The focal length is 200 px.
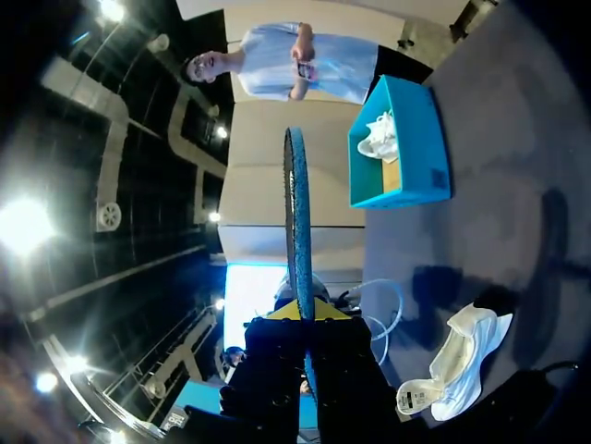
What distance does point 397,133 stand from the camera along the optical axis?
329mm

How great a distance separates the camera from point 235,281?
1.845 metres

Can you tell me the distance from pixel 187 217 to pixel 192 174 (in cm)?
100.4

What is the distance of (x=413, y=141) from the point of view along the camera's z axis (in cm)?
33.2

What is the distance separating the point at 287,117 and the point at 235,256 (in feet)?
5.392

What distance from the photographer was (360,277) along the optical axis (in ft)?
7.190

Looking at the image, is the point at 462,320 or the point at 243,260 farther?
the point at 243,260

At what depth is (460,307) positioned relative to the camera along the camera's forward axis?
0.290m

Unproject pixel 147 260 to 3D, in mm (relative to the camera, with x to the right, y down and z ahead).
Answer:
(-2910, 591, 2573)

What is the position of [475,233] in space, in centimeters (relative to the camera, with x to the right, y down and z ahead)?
(32.1, 1.2, 27.3)

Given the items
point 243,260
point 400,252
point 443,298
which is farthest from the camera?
point 243,260

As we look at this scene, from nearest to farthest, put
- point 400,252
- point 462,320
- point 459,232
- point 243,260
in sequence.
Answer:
point 462,320
point 459,232
point 400,252
point 243,260

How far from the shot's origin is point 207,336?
12.730 ft

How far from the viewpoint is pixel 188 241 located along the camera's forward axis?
148.87 inches

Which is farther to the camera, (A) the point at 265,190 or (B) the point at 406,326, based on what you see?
(A) the point at 265,190

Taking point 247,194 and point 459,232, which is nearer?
point 459,232

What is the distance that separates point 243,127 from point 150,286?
3161 mm

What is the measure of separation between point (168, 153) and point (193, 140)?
0.849 meters

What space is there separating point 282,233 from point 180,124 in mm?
3555

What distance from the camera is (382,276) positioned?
0.713m

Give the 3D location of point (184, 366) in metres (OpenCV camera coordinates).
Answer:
(-2.741, 3.061, 2.781)

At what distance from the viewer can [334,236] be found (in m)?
1.908

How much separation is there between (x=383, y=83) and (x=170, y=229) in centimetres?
415.1
